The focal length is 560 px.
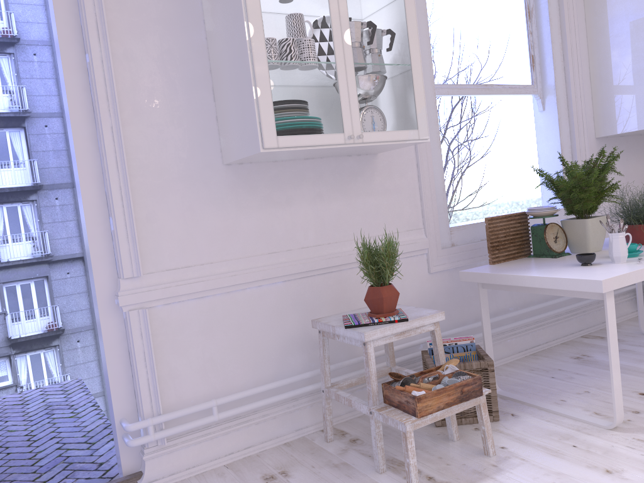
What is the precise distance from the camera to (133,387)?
2.24 meters

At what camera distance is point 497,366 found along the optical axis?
3113 mm

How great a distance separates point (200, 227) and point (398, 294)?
86 centimetres

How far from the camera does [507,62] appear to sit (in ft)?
11.4

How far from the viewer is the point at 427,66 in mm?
3007

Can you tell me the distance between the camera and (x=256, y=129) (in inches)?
80.7

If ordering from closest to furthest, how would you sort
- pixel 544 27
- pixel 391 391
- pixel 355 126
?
pixel 391 391 → pixel 355 126 → pixel 544 27

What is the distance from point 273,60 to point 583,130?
244 centimetres

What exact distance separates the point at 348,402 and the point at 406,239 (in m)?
0.98

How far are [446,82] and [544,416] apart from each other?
1881mm

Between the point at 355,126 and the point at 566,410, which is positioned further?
the point at 566,410

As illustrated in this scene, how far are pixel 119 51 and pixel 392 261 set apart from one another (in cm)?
133

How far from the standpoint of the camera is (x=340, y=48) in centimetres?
221

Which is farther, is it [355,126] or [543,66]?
[543,66]

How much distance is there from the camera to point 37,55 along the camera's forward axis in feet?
16.4

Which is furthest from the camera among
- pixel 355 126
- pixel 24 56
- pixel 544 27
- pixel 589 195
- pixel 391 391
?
pixel 24 56

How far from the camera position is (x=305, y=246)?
258 centimetres

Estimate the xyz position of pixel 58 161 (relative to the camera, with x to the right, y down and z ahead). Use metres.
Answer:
(-2.40, -0.73, 5.09)

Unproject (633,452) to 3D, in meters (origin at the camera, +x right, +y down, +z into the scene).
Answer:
(1.12, 0.76, 2.01)

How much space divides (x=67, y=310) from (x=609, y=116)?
15.4ft

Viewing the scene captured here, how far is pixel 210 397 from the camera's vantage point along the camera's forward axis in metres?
2.35

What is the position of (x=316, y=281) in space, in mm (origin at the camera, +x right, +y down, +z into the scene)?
(-25, 187, 2612)

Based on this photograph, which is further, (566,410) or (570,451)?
(566,410)
